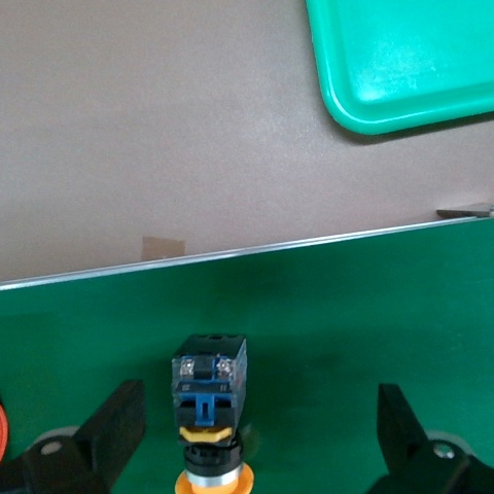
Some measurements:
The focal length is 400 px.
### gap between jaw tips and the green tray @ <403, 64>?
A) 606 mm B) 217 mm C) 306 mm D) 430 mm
B

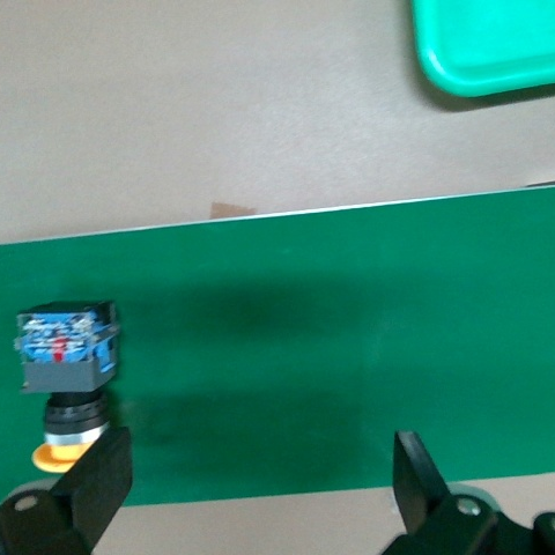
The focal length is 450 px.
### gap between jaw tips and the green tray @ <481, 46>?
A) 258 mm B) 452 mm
A

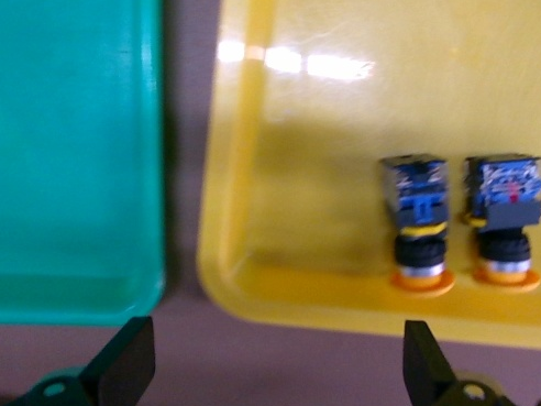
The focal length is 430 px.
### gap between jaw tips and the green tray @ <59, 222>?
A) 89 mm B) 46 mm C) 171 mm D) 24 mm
C

